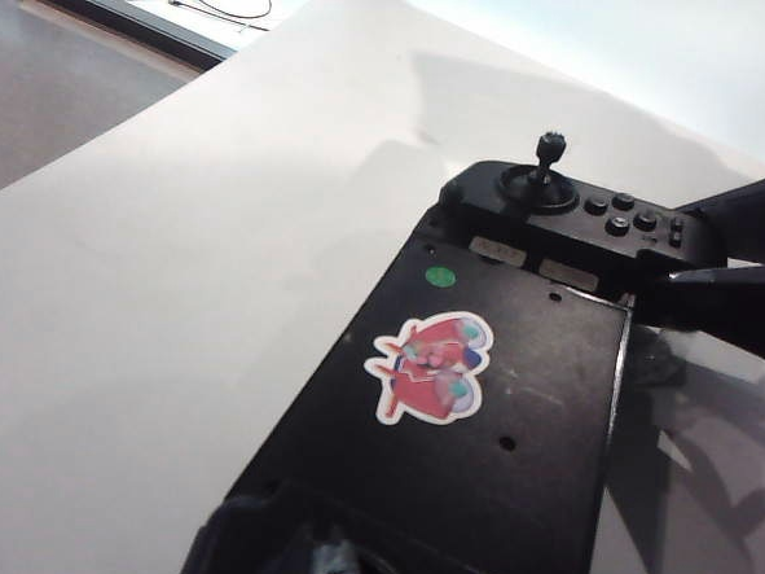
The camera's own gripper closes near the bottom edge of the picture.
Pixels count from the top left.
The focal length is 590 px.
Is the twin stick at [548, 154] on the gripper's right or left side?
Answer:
right
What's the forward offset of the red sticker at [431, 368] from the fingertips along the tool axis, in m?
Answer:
0.072 metres
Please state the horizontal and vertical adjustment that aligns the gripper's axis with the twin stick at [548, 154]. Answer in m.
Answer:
right 0.069 metres / up 0.027 metres
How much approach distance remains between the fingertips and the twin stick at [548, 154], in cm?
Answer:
14.7 centimetres
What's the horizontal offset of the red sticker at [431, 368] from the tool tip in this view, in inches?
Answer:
right 1.0 inches
